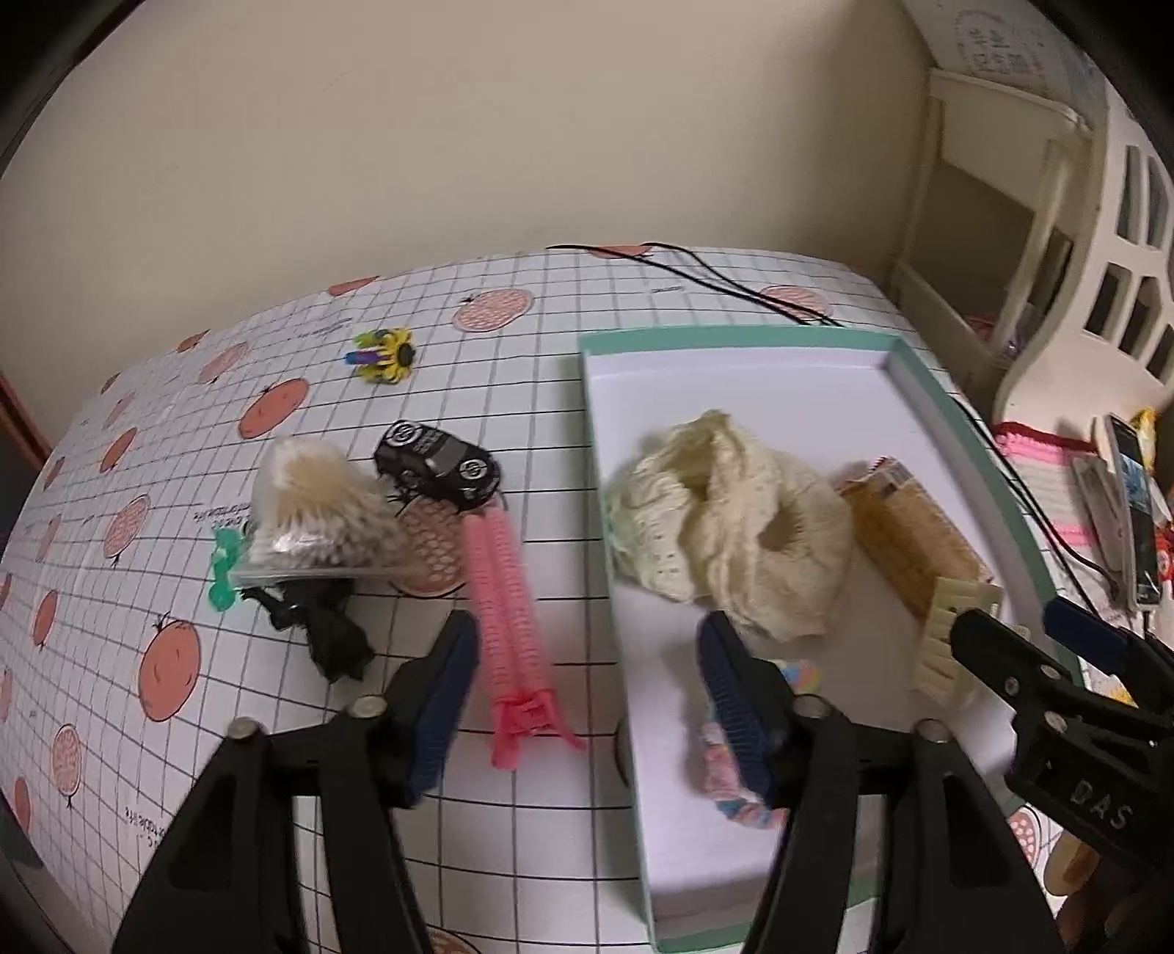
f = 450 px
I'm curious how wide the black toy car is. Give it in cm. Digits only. 3.3
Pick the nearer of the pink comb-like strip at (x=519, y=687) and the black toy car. pink comb-like strip
